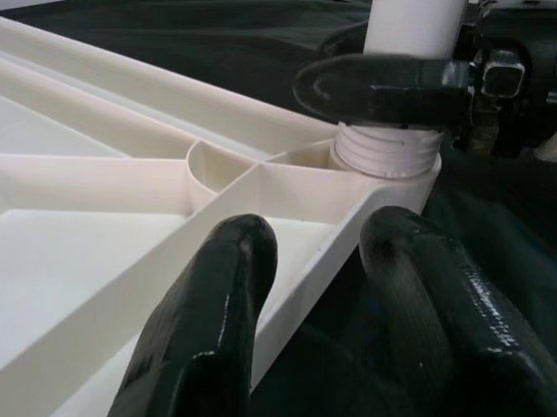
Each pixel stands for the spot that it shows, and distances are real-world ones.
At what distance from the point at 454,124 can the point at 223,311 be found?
0.123 meters

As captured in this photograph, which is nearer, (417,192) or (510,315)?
(510,315)

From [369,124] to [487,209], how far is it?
0.424 ft

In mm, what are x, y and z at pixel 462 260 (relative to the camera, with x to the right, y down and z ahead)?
(33, 9, 71)

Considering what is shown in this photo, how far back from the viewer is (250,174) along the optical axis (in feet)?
0.569

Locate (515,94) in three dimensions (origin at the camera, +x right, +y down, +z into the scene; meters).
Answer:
(0.083, -0.040, 0.138)

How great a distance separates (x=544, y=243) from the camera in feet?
0.720

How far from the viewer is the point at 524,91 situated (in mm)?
138

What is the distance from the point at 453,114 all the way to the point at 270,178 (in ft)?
0.257

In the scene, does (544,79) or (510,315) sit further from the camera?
(544,79)

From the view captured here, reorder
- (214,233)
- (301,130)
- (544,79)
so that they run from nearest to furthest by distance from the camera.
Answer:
1. (214,233)
2. (544,79)
3. (301,130)

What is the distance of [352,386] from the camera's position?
0.141 meters

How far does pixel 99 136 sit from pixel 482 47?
0.185m

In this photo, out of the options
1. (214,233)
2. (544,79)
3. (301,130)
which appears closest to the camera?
(214,233)

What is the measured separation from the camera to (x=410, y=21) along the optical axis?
0.140 metres

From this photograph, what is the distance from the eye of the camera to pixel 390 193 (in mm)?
168

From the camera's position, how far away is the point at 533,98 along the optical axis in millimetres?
138

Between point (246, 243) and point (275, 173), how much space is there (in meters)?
0.099

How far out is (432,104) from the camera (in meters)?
0.142

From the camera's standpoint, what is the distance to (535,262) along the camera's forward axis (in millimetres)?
209

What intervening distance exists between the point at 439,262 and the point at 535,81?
0.104 metres

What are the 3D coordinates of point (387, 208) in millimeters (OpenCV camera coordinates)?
(27, 0, 99)

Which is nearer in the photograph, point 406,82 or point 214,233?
point 214,233
